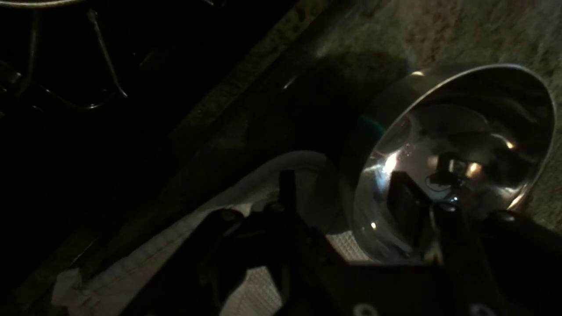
Q1. What's the range from the camera to the silver bowl located at [457, 127]? If something is missing from the image, reply "unknown".
A1. roughly 18.5 cm

Q2. At what distance from the camera does the point at [303, 178] appear?
A2. roughly 20.1 cm

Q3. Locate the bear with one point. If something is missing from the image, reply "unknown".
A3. unknown

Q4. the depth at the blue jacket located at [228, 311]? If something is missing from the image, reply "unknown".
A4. unknown

